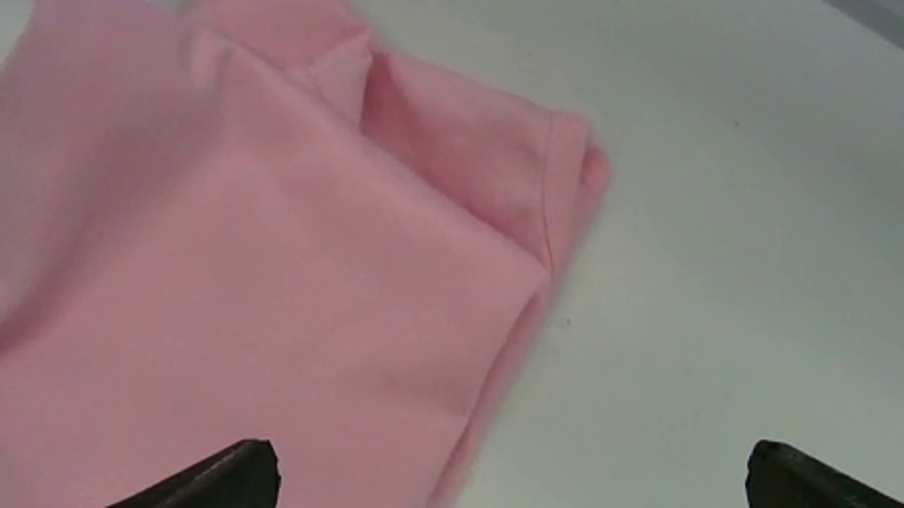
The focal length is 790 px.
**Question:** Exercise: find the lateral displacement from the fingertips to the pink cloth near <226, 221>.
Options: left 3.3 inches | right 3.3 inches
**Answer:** left 3.3 inches

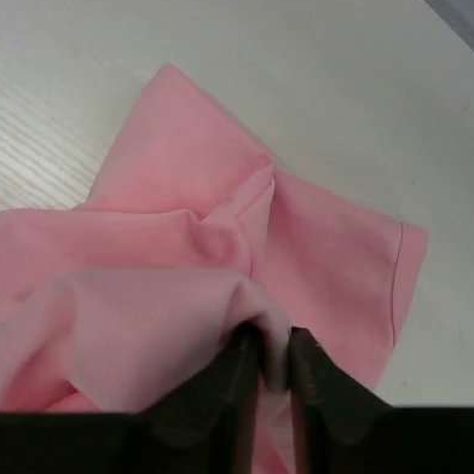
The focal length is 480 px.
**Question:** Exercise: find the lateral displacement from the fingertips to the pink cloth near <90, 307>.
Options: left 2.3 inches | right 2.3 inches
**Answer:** left 2.3 inches

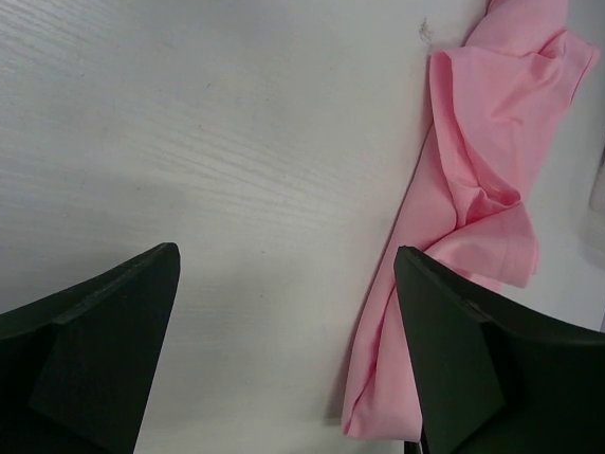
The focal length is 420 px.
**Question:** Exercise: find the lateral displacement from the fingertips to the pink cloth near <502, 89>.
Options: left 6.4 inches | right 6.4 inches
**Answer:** right 6.4 inches

